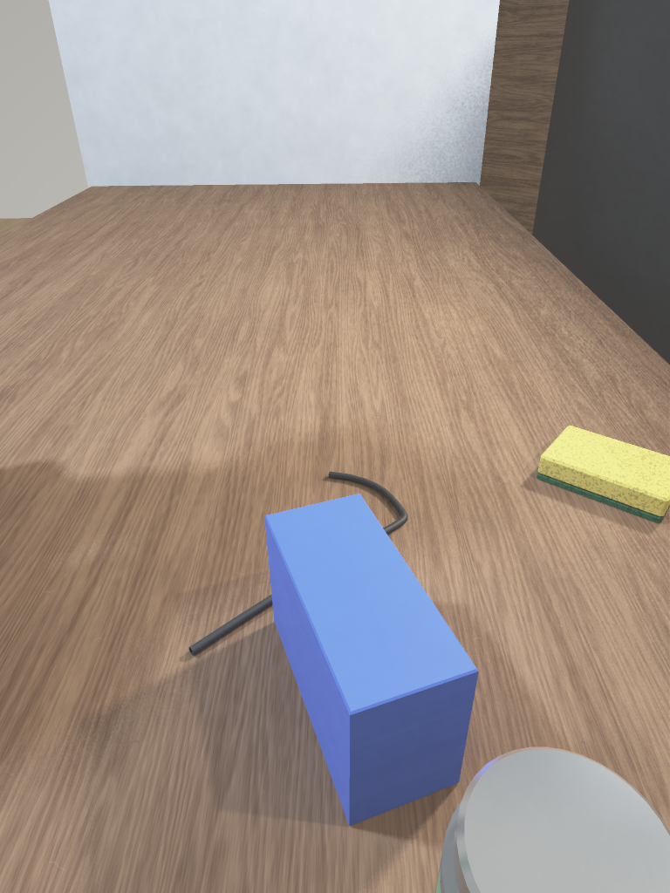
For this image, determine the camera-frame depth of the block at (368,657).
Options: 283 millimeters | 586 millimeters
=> 283 millimeters
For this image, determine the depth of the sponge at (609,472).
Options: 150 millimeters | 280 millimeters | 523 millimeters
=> 523 millimeters
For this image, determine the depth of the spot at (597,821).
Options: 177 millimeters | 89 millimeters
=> 177 millimeters
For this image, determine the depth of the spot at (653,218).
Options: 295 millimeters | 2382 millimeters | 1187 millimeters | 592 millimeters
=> 1187 millimeters
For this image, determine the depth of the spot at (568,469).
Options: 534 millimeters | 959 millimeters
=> 534 millimeters
